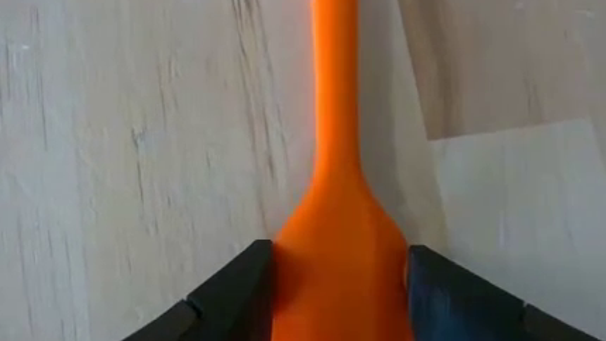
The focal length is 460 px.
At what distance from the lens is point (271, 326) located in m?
0.094

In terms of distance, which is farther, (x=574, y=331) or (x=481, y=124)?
(x=481, y=124)

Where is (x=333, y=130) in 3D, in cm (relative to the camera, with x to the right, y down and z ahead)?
(0.7, -0.9, 10.4)

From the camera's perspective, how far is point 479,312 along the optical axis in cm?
7.1

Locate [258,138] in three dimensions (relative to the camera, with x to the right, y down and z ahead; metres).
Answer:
(-0.011, -0.008, 0.114)

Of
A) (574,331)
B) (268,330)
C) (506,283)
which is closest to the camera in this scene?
(574,331)

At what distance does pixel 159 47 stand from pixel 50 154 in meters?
0.038

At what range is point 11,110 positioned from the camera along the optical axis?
0.112 metres

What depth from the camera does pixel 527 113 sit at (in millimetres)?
117

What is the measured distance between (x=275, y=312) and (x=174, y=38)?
0.071 meters

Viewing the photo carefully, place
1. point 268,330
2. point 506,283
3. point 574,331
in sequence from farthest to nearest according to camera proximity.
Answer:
point 506,283 > point 268,330 > point 574,331

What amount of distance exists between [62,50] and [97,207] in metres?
0.040

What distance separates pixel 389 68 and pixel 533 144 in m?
0.041

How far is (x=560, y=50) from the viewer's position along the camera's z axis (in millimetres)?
118

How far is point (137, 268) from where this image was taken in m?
0.110

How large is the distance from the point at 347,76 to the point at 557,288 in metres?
0.074

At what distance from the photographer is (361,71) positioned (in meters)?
0.117

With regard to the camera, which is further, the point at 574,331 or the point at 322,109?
the point at 322,109

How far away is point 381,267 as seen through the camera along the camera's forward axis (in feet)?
0.321

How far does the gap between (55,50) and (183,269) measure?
6.3 centimetres

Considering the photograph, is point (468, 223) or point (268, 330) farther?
point (468, 223)

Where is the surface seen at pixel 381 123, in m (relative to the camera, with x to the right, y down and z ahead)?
(0.020, -0.012, 0.116)

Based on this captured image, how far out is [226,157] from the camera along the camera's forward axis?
11.3cm
